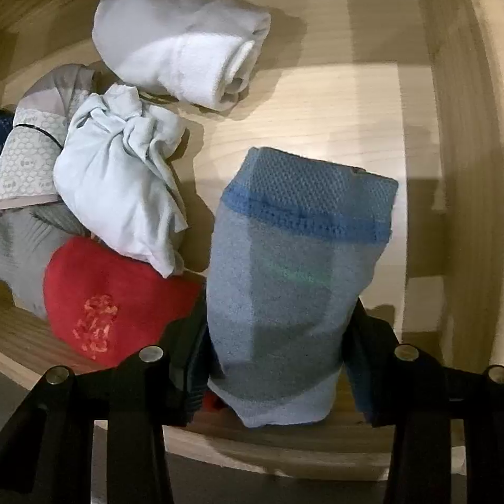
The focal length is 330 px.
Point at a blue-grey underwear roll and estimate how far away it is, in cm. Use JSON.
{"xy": [295, 273], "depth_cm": 7.9}
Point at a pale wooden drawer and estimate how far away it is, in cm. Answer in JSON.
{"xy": [480, 146], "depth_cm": 9.4}
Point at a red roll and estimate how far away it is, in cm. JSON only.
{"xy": [110, 304], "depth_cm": 13.0}
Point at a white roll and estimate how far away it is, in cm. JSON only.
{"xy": [184, 45], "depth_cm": 12.7}
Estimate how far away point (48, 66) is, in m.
0.204
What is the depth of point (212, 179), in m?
0.168
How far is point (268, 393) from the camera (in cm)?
9.1
